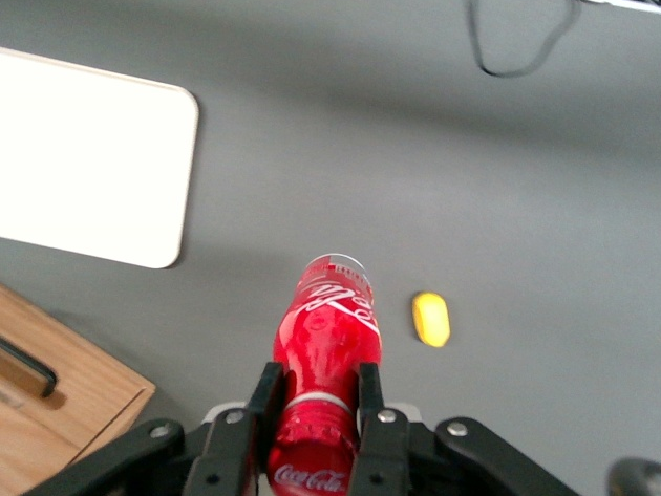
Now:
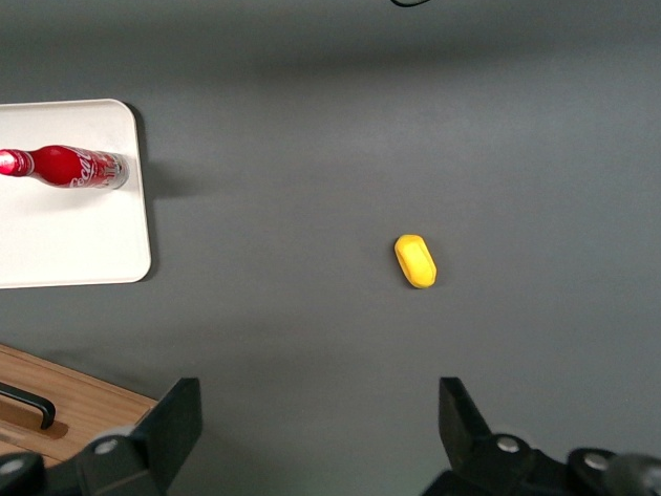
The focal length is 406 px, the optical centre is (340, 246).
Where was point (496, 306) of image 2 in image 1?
[492, 376]
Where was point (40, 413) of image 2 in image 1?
[45, 381]
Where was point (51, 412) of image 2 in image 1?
[55, 381]
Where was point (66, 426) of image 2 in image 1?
[65, 397]
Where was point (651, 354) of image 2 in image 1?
[618, 453]
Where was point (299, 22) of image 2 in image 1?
[384, 61]
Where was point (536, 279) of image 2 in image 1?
[535, 361]
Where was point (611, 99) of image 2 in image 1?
[655, 215]
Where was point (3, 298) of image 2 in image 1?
[24, 249]
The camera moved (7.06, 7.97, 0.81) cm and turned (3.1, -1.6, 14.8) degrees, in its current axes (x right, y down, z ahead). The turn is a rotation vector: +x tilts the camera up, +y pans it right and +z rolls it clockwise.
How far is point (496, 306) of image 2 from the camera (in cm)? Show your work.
In image 1: (492, 376)
Lens distortion: small
Without the rotation = (492, 376) rotated by (-3.1, 1.6, -14.8) degrees = (540, 356)
Shift in y = 356 - 306 = 50 px
Pixels from centre = 356 - 246 = 110 px
Depth = (focal length * move down - pixels from centre * move ahead) / shift = (406 * 7.97 - 110 * 0.81) / 50 = (3235.82 - 89.1) / 50 = 3146.72 / 50 = 62.9 cm
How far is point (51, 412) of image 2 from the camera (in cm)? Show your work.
In image 1: (55, 381)
Lens distortion: small
Without the rotation = (55, 381) rotated by (-3.1, 1.6, -14.8) degrees = (112, 471)
Shift in x = 112 - 51 = 61 px
Pixels from centre = 112 - 340 = -228 px
Depth = (focal length * move right - pixels from centre * move ahead) / shift = (406 * 7.06 - (-228) * 0.81) / 61 = (2866.36 - (-184.68)) / 61 = 3051.04 / 61 = 50.0 cm
